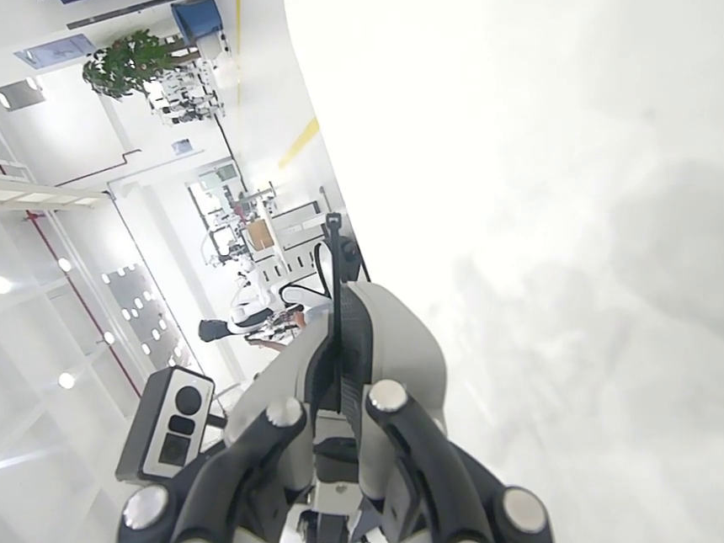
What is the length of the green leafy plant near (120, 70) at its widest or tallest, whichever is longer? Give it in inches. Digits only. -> 44.0
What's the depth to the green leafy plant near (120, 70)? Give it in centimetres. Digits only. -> 472.2
